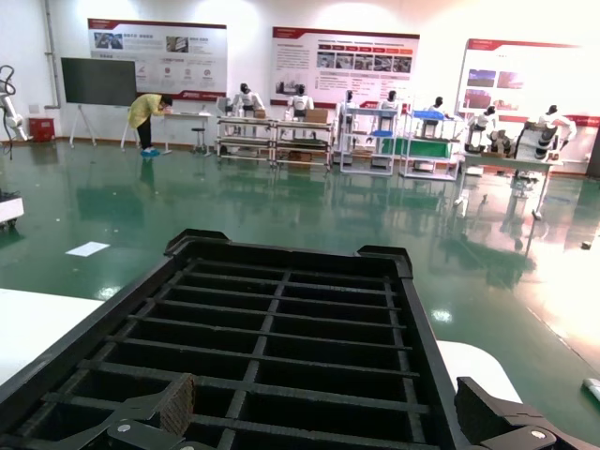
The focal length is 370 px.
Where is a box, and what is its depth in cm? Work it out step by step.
Pixel: (40, 127)
Opposite edges: (42, 118), (42, 142)
Span in the image = 142 - 118 = 24 px
Physical span ≈ 39.4 cm
Depth = focal length · physical span / span in the image = 370 · 39.4 / 24 = 607.4 cm
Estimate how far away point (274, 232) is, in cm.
318.9
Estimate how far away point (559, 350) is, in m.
1.871
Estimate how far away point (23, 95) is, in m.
5.900
